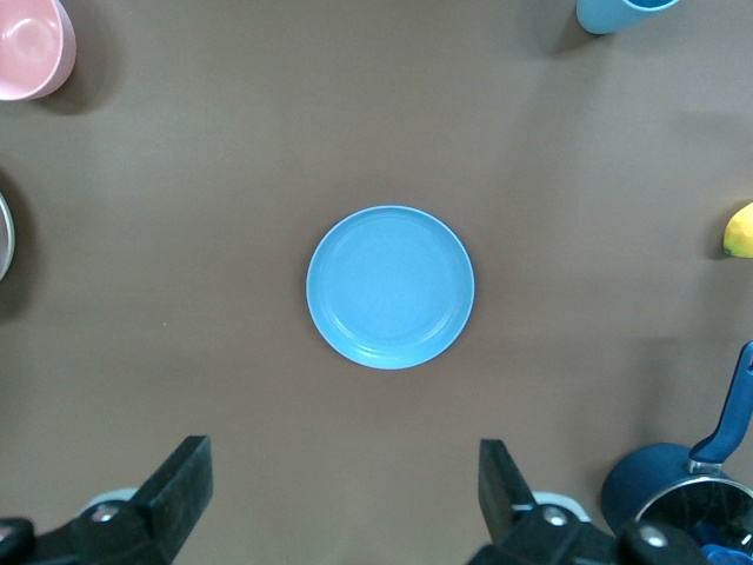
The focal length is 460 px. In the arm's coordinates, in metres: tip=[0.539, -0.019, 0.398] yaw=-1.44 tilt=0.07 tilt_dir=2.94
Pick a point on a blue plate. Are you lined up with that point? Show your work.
Blue plate: at (388, 286)
Where the gripper would land: (374, 273)
Offset right in the picture: about 0.017 m
Offset up in the picture: about -0.016 m
Picture right, in the arm's axes = (cos(yaw), sin(yaw)) = (cos(-1.44), sin(-1.44)) = (0.130, -0.991)
Picture up, in the arm's axes = (-sin(yaw), cos(yaw)) = (0.991, 0.130)
Move = offset right * picture right + offset up * picture up = 0.017 * (0.130, -0.991) + (-0.016) * (0.991, 0.130) = (-0.014, -0.019) m
Target = tip + move = (0.539, -0.019) + (-0.014, -0.019) = (0.525, -0.038) m
Length of the move = sqrt((-0.014)^2 + (-0.019)^2) = 0.024 m
Lined up (within 0.02 m)? 0.024 >= 0.02, so no
